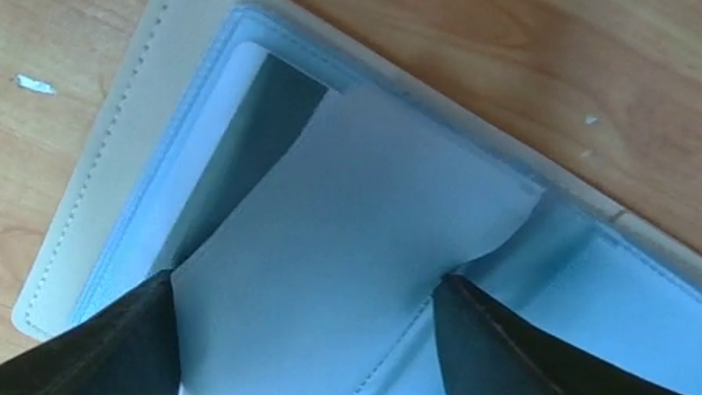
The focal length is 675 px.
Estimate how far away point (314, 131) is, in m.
0.125
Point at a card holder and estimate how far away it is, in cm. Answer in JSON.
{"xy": [633, 306], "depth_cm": 14.3}
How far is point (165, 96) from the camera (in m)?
0.139
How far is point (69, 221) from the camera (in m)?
0.154
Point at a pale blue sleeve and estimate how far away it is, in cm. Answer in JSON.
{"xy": [336, 242], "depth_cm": 12.9}
